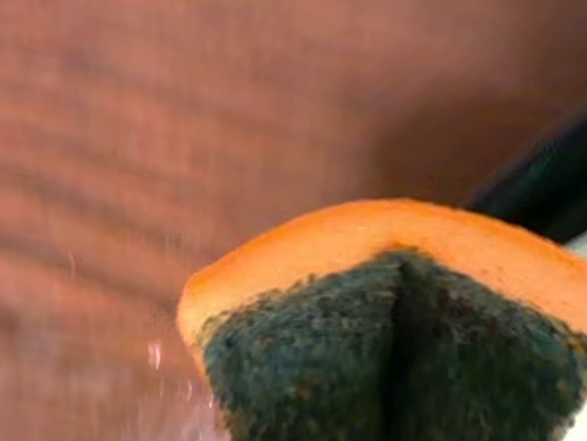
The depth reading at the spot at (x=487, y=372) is six centimetres.
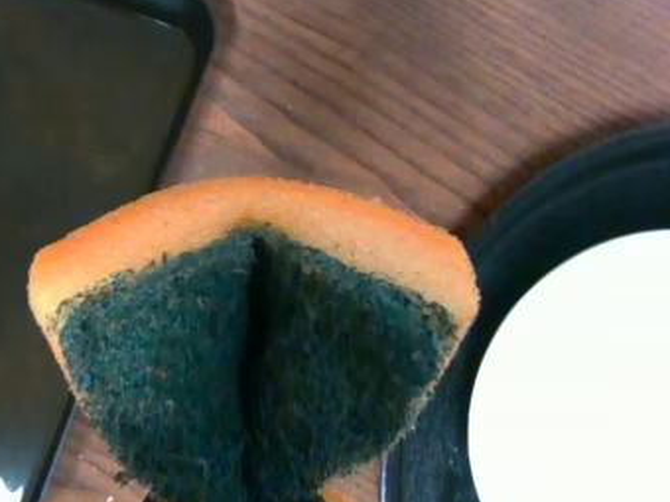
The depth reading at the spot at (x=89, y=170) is twenty-nine centimetres.
